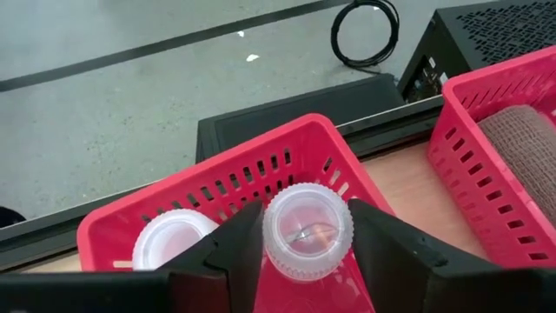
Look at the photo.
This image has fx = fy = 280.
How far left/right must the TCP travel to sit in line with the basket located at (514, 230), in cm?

right by 9.4 centimeters

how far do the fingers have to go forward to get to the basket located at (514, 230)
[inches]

roughly 0.4 inches

